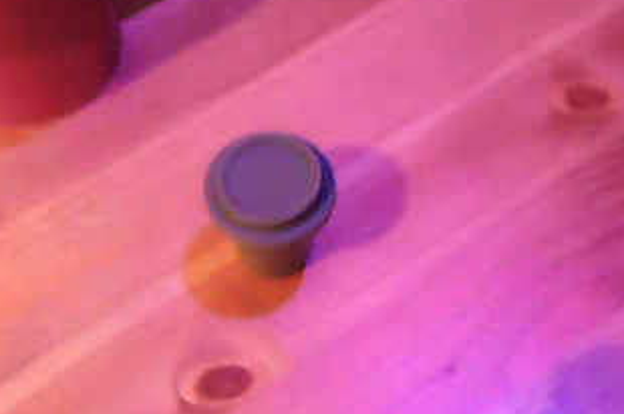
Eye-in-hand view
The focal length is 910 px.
The dark capsule has a width of 34 mm.
The vector from the red cup seen at (19, 11) to the dark capsule seen at (272, 201) has a length of 87 mm.
The z-distance from the camera to the dark capsule is 243 mm.
